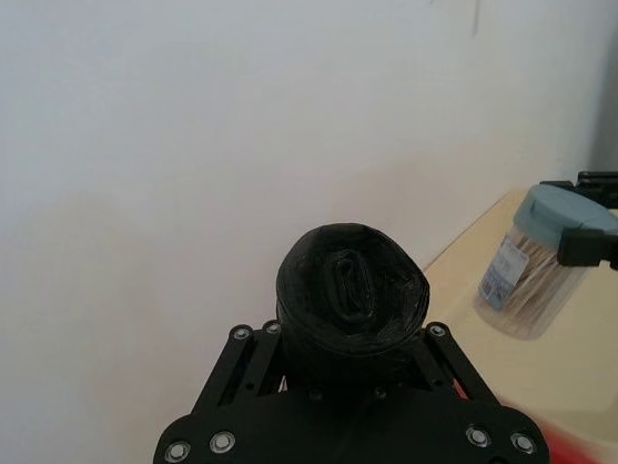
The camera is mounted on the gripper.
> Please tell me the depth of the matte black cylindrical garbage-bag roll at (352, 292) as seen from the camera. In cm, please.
13.3 centimeters
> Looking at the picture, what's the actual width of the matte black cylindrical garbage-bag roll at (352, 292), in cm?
4.5 centimeters
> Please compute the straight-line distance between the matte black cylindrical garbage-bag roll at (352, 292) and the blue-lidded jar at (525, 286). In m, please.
0.151 meters
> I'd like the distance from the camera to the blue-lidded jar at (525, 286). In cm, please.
24.2 centimeters
